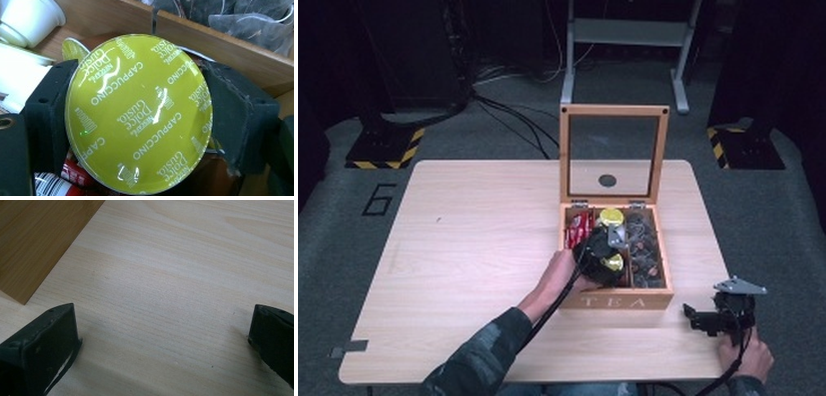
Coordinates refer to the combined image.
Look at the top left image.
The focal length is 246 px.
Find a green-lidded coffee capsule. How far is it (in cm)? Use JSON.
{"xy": [138, 114], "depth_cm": 7.0}
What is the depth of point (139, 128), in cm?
7.0
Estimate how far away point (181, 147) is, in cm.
7.2
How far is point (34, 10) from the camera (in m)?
0.146
